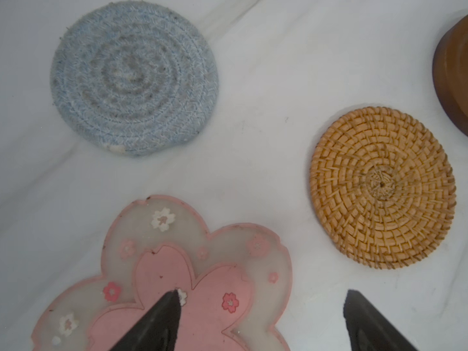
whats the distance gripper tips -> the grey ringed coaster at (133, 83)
Approximately 155 mm.
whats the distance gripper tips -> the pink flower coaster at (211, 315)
Approximately 55 mm.
